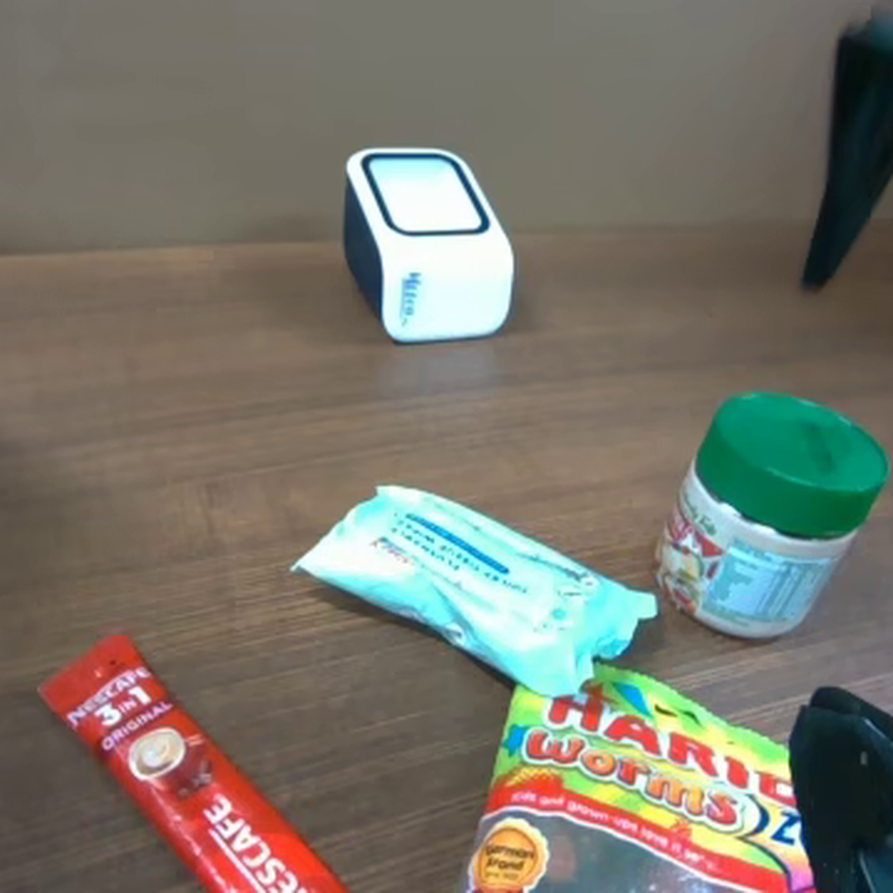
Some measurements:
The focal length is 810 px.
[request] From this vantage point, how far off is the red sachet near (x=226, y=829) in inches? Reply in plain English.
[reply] Estimated at 9.5 inches.
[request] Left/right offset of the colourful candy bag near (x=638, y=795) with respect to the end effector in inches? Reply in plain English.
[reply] Around 2.9 inches to the right.
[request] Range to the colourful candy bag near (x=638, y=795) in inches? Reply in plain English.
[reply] It's roughly 9.6 inches from the lens.
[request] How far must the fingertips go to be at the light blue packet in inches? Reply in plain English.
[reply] The gap is 9.0 inches.
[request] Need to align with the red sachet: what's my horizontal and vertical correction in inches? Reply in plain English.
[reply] Needs 2.0 inches to the left and 5.4 inches down to point at the red sachet.
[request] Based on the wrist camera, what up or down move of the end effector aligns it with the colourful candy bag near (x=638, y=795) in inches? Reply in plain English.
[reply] Estimate: 5.1 inches down.
